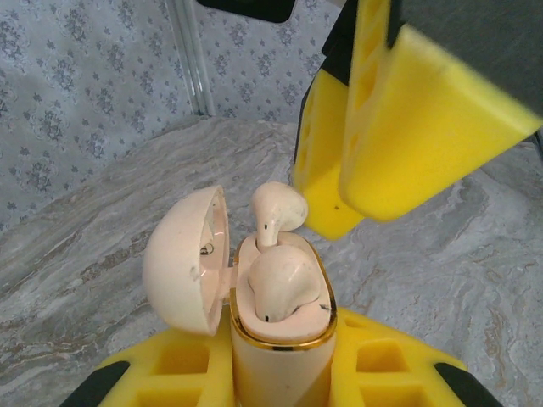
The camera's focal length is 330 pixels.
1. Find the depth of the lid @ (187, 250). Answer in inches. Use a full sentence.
In camera coordinates, the lid @ (187, 250) has a depth of 3 in.
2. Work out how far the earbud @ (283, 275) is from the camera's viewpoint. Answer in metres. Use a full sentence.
From the lens, the earbud @ (283, 275) is about 0.07 m away.
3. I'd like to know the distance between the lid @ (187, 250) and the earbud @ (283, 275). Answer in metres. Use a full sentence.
The real-world distance between the lid @ (187, 250) and the earbud @ (283, 275) is approximately 0.02 m.
